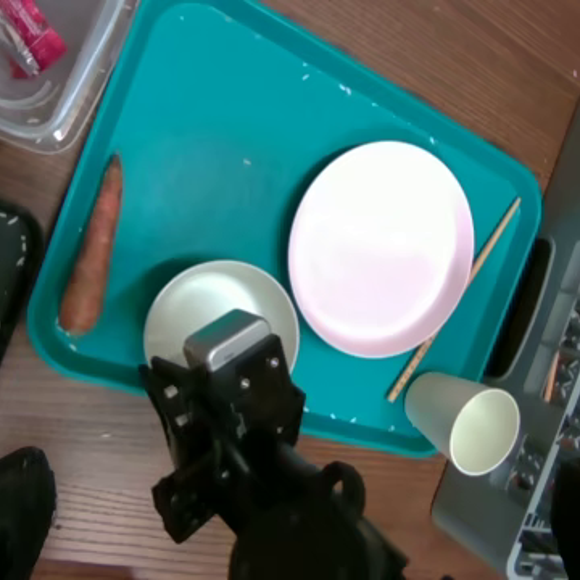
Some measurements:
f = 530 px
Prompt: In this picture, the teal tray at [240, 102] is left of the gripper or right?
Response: left

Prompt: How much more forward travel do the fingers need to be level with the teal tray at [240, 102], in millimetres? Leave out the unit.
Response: 351

